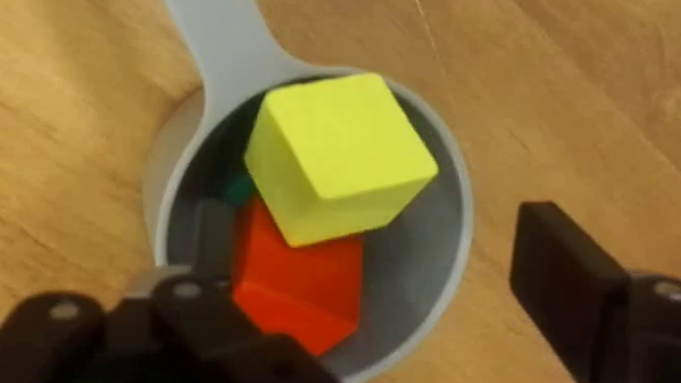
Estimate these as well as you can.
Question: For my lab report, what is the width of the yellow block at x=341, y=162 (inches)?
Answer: 1.6 in

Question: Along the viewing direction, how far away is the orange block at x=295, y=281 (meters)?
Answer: 0.189 m

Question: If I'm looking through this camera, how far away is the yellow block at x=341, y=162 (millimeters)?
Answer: 170 mm

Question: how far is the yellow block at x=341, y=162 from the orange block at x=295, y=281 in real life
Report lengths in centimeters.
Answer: 3.6 cm

